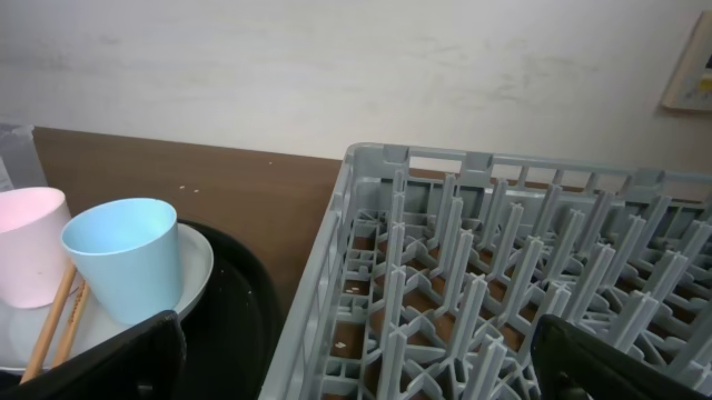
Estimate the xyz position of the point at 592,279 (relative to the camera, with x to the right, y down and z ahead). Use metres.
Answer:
(0.197, 0.066, 0.295)

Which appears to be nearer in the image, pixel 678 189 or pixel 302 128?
pixel 678 189

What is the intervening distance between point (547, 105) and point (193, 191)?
0.545m

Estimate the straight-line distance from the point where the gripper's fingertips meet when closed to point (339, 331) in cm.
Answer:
22.2

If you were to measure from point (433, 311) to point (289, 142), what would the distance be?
433 millimetres

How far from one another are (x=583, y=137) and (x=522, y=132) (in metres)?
0.092

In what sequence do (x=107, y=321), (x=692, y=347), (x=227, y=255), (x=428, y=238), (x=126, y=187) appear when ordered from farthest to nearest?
(x=126, y=187), (x=428, y=238), (x=227, y=255), (x=107, y=321), (x=692, y=347)

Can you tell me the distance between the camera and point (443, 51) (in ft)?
1.758

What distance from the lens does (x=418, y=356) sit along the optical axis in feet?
0.902

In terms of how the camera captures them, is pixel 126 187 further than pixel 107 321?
Yes

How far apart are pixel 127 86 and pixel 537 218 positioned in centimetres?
69.9

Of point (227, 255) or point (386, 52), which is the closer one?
point (227, 255)

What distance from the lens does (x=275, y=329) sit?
29.6cm

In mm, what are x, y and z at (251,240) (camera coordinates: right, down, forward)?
(-118, 48, 421)

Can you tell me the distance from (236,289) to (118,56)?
1.727 ft

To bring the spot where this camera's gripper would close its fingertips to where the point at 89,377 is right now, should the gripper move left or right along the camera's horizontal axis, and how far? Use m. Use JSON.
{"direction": "left", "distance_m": 0.046}

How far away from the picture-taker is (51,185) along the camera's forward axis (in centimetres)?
51.7

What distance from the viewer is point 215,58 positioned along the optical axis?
595mm

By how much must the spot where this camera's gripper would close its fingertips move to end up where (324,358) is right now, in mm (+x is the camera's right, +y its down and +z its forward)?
(-20, 79, 162)

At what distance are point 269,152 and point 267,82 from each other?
0.123 m

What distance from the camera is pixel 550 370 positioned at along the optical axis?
8.6 cm

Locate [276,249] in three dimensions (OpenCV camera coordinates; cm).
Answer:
(-8.7, 5.7, 41.1)

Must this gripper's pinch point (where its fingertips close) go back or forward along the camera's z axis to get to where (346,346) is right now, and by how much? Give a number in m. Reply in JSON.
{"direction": "forward", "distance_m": 0.195}

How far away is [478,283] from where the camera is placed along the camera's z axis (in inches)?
9.27

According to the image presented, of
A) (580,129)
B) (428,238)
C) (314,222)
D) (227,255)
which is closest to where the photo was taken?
(227,255)

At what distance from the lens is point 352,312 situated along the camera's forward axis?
308 mm

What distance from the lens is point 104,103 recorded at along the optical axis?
67.0 centimetres
